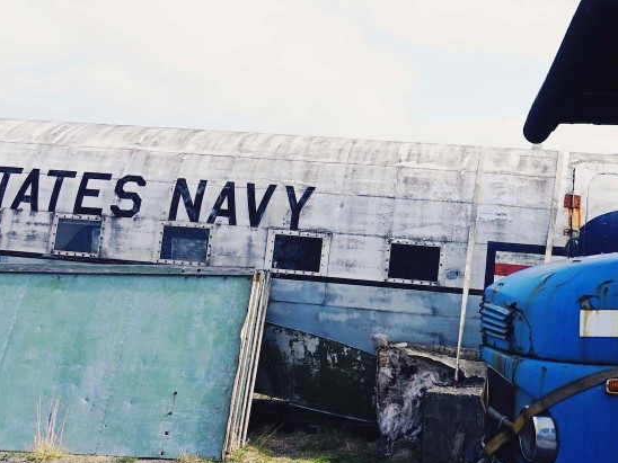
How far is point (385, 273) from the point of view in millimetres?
11232

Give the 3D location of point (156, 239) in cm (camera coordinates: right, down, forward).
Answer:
(-193, 10, 1202)

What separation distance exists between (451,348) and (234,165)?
3839 mm

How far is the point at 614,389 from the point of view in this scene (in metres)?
3.72

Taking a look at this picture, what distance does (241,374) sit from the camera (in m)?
10.3

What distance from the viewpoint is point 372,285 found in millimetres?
11213

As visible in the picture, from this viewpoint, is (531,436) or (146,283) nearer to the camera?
(531,436)

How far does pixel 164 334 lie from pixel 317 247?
2.19 m

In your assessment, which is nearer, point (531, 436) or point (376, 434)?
point (531, 436)

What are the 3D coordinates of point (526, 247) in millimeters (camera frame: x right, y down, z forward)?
(2707, 196, 10883)

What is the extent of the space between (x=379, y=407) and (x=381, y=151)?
3606mm

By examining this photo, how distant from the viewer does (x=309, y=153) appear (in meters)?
12.2

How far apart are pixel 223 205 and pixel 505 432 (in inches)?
320

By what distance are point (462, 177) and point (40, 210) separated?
5589 mm

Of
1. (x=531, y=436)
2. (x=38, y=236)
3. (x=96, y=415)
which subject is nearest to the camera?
(x=531, y=436)

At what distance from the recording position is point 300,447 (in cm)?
1032

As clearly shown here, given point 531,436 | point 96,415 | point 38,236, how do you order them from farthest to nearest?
point 38,236, point 96,415, point 531,436

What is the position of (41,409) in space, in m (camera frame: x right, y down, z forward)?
(-2.88, 1.96, 10.30)

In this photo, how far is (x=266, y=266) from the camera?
1160 cm

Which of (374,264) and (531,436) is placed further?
(374,264)

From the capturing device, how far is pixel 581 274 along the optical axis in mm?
4049

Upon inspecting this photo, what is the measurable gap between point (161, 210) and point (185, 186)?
0.43m

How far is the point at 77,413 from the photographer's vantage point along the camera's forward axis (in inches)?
402
